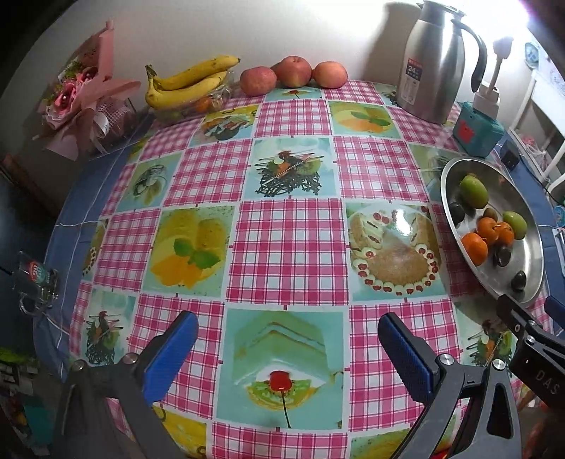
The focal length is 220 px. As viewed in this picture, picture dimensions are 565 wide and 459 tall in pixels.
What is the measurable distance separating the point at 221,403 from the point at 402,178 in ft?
1.114

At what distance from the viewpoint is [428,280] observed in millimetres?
198

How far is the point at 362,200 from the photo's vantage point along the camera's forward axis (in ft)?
0.803

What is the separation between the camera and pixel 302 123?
313 millimetres

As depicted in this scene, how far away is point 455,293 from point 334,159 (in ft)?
0.758

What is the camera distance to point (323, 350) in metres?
0.182

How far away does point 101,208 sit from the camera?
0.992 ft

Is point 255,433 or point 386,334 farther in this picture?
point 255,433

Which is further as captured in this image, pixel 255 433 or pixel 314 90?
pixel 314 90

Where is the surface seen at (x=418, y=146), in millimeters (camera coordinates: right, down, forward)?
(216, -167, 278)

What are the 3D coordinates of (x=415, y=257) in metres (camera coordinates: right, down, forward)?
(0.143, 0.009, 0.211)

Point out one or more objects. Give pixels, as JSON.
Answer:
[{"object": "pink flower bouquet", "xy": [81, 102]}]

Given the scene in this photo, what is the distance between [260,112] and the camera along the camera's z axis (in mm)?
341

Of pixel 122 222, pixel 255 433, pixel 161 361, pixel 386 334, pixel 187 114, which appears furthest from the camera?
pixel 187 114

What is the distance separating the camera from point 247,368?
17.8cm

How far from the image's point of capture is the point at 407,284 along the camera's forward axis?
20.0cm

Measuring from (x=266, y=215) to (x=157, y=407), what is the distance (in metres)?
0.260
